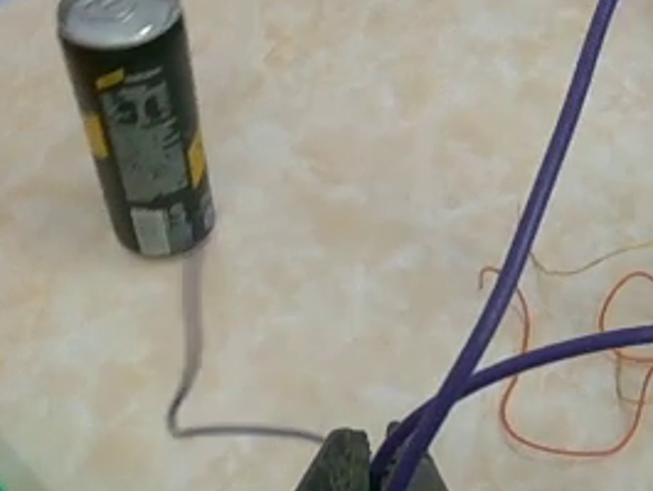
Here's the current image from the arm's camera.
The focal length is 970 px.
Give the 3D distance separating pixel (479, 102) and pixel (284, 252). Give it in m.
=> 0.171 metres
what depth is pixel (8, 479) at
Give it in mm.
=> 458 millimetres
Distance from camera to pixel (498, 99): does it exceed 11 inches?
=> Yes
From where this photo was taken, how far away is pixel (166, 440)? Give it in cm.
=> 47.1 centimetres
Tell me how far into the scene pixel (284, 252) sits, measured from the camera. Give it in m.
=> 0.544 metres
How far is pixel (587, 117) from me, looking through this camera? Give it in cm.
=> 61.2 centimetres
